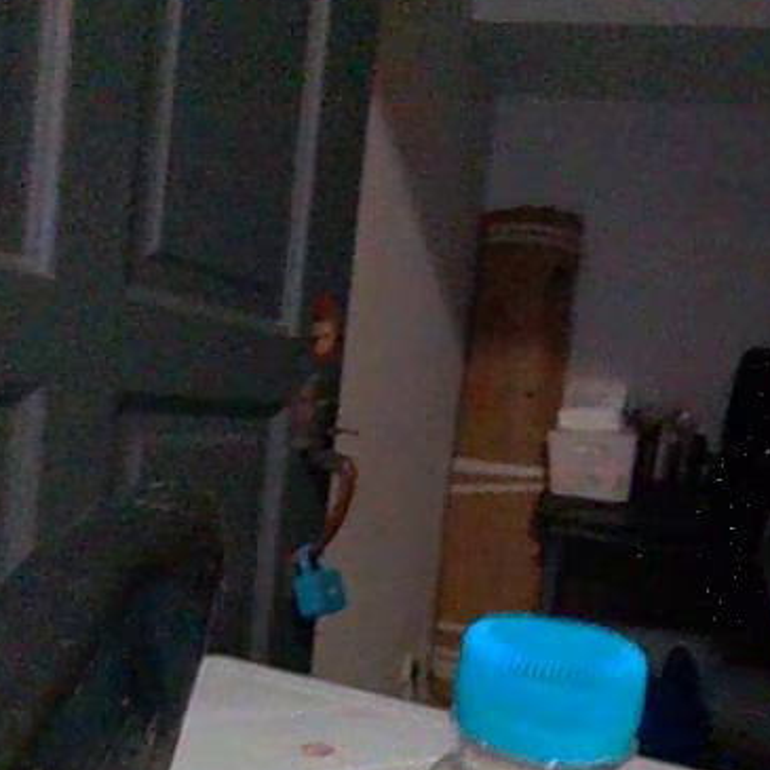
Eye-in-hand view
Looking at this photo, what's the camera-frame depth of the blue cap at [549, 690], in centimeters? Around 12.1 centimeters.
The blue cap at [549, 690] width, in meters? I'd estimate 0.028 meters.
